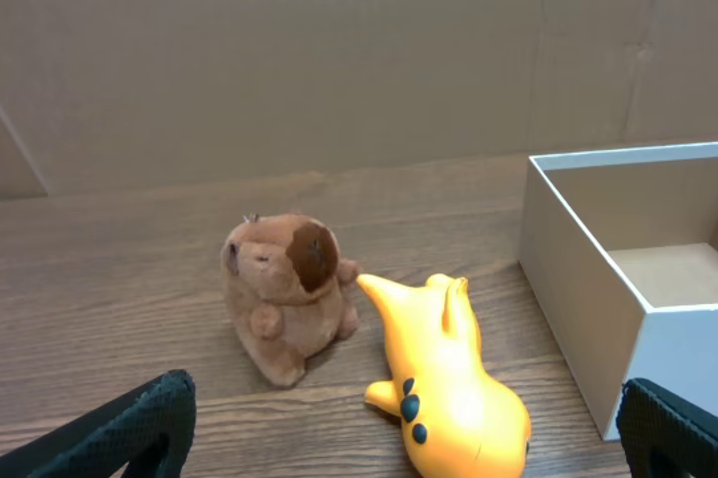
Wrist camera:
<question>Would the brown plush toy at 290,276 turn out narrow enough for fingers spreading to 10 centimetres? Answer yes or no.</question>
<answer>yes</answer>
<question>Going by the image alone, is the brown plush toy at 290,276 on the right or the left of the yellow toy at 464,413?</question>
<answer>left</answer>
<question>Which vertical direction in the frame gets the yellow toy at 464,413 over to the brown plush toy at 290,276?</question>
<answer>up</answer>
